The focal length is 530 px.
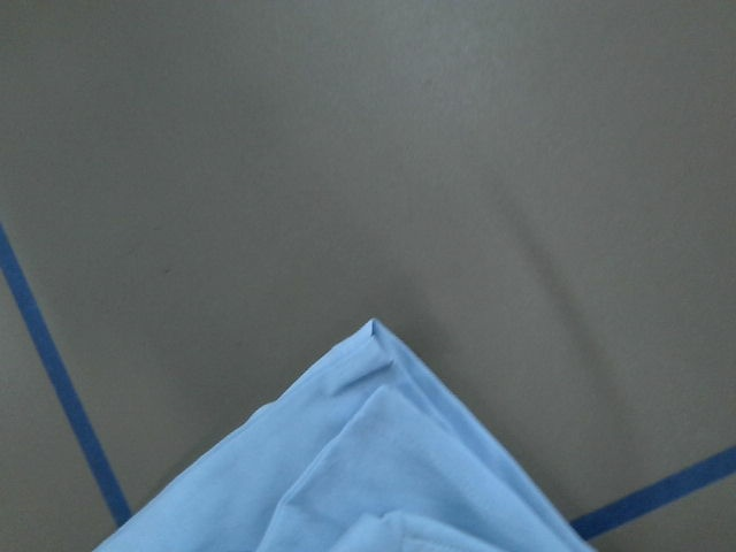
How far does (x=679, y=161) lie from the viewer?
8.88 inches

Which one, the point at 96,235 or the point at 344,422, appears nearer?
the point at 344,422

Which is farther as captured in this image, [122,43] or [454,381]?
[122,43]

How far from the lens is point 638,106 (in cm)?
22.9

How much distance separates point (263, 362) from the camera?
0.246 metres

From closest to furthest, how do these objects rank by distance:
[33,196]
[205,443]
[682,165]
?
[682,165]
[205,443]
[33,196]

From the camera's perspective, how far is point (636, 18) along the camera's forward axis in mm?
231

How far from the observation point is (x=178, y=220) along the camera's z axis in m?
0.256

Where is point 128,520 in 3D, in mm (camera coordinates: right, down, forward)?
(-115, 117, 252)

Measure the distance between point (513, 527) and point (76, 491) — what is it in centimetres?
20.5

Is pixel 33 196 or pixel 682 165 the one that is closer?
pixel 682 165

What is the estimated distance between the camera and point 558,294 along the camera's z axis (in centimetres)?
22.9

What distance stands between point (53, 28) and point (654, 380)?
33.1 cm

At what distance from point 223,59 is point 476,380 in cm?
19.2

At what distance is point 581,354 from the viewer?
0.227 metres

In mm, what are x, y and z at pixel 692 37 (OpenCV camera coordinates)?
(139, -102, 227)

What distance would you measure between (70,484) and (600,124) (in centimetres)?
29.8

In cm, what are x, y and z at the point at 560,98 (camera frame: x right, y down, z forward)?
(8.4, -7.7, 23.4)

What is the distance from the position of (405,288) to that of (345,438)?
0.072m

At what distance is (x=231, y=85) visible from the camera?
25.5cm

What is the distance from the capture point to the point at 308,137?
0.817 feet

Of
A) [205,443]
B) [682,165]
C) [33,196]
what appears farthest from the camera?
[33,196]

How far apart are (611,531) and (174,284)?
22.3 centimetres
